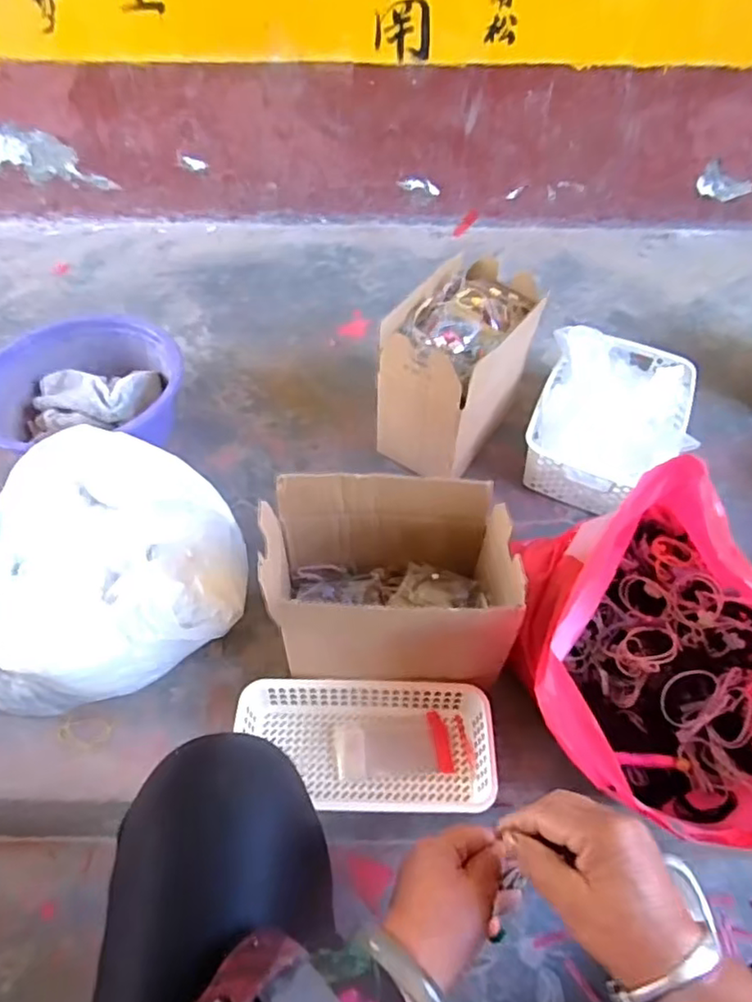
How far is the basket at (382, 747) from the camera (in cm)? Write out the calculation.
Edge pixels: (233, 729), (494, 735)
True span ≈ 27.9 cm
Span in pixels = √((494 − 233)² + (735 − 729)²) = 261 px
Focal length ≈ 630 px
Distance = focal length × true span / span in pixels = 630 × 27.9 / 261 = 67.3 cm
